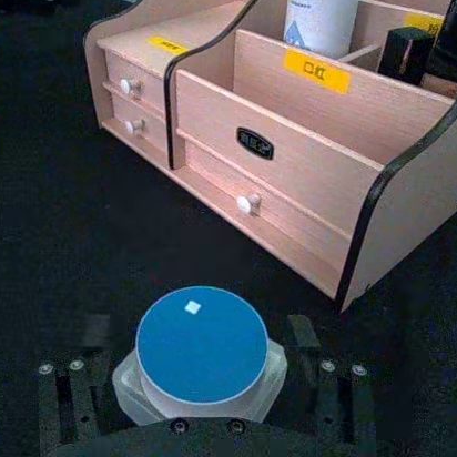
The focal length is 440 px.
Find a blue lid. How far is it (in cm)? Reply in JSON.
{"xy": [201, 337], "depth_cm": 17.6}
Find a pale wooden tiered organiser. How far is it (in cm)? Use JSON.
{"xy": [166, 74], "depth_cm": 30.3}
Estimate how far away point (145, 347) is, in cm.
17.3
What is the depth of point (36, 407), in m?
0.214
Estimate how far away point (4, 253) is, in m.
0.297
